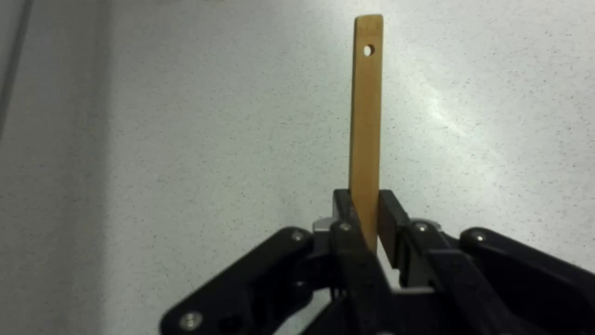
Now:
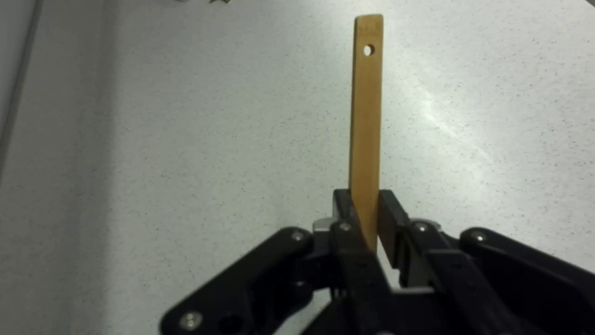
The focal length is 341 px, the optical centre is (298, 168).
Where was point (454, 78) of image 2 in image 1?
[462, 74]
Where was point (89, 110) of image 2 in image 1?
[83, 113]
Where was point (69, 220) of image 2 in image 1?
[64, 228]
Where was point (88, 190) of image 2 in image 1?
[83, 196]
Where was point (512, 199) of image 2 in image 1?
[527, 203]
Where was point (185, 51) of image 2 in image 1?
[181, 50]
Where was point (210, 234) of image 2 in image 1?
[209, 242]
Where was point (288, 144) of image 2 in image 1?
[289, 145]
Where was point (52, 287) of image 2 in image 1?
[46, 299]
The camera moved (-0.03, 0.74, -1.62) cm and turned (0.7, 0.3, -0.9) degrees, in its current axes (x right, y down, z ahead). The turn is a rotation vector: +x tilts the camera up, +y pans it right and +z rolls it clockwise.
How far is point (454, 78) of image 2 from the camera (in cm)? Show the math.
Same point in image 1: (462, 74)
Lens distortion: small
With the camera's turn undone = (462, 74) rotated by (-0.7, -0.3, 0.9) degrees = (461, 81)
Parallax in x = 461 - 454 = 7 px, too small to triangulate
Depth by eye: about 37.0 cm
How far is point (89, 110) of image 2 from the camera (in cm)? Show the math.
Same point in image 1: (83, 113)
Lens distortion: small
With the camera's turn undone = (83, 113) rotated by (-0.7, -0.3, 0.9) degrees = (82, 114)
Parallax in x = 82 - 89 = -7 px, too small to triangulate
Depth by eye: about 50.1 cm
